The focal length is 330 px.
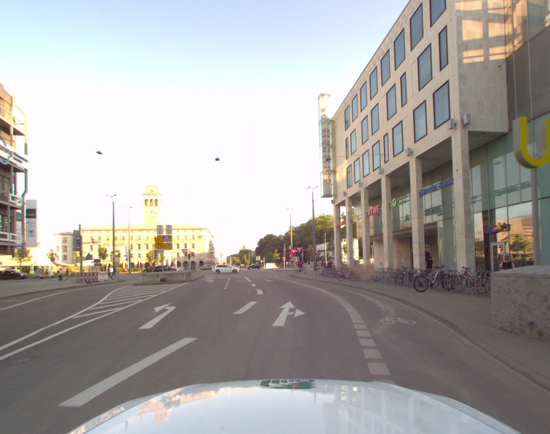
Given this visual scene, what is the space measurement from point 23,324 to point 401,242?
1524 inches

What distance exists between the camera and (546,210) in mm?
17891

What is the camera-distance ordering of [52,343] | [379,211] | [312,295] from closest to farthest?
[52,343], [312,295], [379,211]

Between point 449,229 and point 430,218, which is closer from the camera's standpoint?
point 449,229

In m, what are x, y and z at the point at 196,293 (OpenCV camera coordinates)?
(-3.62, 3.56, 15.17)

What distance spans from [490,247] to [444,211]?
593cm

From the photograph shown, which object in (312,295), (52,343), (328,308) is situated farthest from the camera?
(312,295)

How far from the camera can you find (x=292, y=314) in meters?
8.65

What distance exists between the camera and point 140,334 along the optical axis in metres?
6.42

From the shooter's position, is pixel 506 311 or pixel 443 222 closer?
pixel 506 311

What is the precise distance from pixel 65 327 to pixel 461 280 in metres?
14.1

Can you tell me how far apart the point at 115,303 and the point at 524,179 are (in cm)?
2240

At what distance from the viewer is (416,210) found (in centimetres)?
2480

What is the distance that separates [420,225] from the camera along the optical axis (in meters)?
24.6

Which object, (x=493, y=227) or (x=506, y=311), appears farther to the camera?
(x=493, y=227)

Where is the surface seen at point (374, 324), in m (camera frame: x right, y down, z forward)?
(2.21, 2.37, 7.12)

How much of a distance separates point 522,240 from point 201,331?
55288 mm

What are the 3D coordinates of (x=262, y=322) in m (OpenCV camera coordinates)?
(-0.29, 2.44, 7.54)

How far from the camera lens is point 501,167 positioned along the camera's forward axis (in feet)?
69.6

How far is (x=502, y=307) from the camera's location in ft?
19.9

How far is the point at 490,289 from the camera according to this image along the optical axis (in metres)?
6.36

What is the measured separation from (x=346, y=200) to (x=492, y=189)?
19.6 metres

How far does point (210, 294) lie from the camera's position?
14.9m
